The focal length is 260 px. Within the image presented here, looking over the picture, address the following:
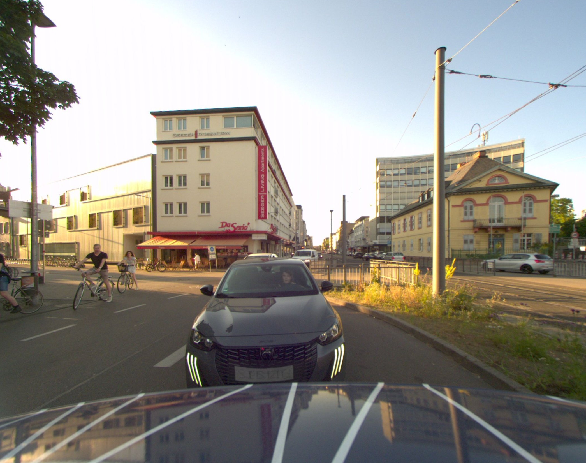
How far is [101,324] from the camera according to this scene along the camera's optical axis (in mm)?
6058

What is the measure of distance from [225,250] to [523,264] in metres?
23.9

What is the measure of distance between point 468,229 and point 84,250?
1922 inches

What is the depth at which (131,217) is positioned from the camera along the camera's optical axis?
2871cm

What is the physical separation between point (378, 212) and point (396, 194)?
21.0 feet

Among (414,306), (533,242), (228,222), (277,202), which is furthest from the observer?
(277,202)

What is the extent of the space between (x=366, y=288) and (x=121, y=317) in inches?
301

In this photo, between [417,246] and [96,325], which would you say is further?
[417,246]

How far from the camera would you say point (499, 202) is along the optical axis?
30.4 metres

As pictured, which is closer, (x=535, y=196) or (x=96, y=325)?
(x=96, y=325)

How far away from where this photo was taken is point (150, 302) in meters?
8.51

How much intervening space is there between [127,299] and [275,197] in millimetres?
31420

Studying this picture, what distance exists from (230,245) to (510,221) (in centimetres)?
3174

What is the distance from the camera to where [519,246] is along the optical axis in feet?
95.7

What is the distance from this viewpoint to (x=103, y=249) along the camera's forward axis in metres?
31.1

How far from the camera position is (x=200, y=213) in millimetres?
26478

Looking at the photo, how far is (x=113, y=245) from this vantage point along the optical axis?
3030 centimetres

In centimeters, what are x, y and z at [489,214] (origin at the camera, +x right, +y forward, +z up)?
(2344, 3058, 189)

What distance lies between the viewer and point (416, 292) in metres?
8.63

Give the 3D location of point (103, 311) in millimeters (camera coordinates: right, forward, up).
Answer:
(-5582, 7343, -2369)

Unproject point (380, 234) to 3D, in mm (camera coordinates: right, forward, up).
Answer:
(23859, 70163, -921)

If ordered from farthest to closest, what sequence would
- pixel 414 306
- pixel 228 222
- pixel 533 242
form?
pixel 533 242
pixel 228 222
pixel 414 306

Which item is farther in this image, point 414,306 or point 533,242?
point 533,242
